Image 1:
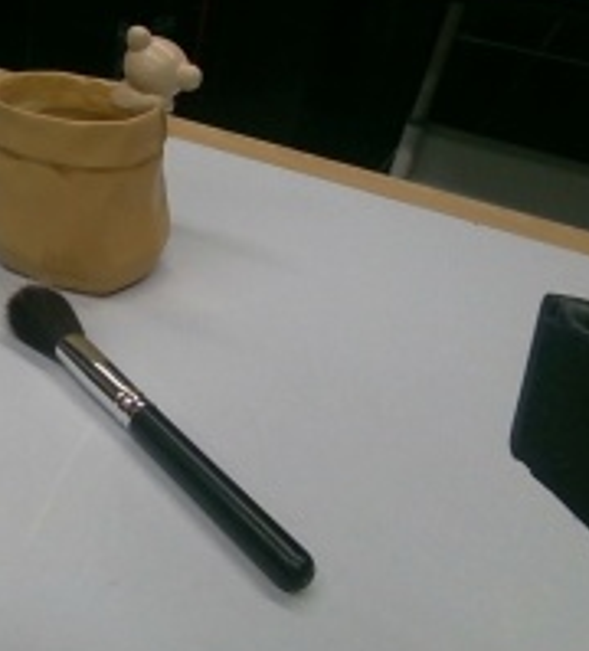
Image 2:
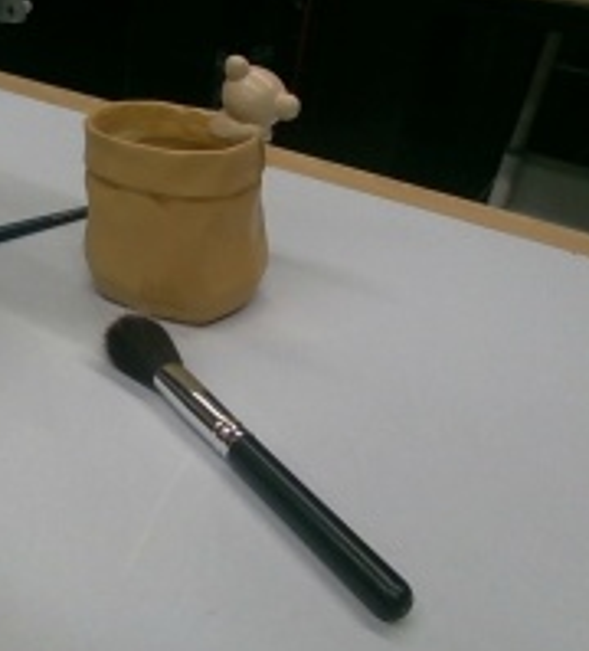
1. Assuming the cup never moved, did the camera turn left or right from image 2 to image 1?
Right
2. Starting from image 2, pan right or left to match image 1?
Right
